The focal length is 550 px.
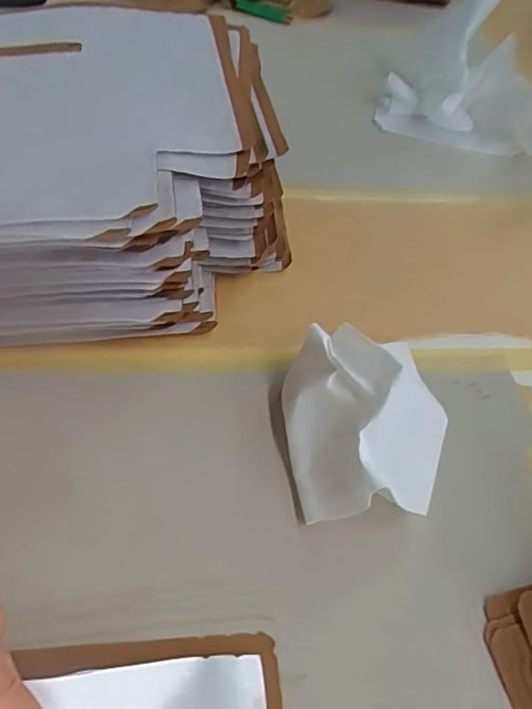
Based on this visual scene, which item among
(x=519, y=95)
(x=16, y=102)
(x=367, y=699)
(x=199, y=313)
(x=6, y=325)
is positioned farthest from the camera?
(x=519, y=95)

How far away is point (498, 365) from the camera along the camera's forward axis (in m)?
0.341

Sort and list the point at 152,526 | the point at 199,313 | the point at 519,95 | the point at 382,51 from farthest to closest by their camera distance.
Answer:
the point at 382,51 → the point at 519,95 → the point at 199,313 → the point at 152,526

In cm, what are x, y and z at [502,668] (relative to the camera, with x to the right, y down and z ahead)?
(10.1, 13.4, 23.6)

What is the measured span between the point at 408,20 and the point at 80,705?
76.9 cm

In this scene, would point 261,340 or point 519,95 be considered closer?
point 261,340

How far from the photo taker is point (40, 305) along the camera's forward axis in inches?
11.80

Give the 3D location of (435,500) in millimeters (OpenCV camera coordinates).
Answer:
(88, 75, 284)

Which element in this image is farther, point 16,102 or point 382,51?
point 382,51

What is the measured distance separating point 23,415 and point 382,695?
215mm

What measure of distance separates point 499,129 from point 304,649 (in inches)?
19.11

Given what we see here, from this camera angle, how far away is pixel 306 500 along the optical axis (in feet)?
0.884

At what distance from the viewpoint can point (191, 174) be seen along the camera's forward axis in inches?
11.13

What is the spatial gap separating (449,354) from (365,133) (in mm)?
288

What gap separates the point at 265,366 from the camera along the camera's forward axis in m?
0.326

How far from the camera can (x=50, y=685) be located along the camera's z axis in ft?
0.647

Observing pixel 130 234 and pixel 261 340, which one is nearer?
pixel 130 234

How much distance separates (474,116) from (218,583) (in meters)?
0.481

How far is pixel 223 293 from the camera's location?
363 mm

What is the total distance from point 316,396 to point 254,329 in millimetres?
76

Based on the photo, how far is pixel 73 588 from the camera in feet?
0.797

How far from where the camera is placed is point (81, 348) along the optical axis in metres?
0.321

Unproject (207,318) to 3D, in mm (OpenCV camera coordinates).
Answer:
(-36, -22, 340)
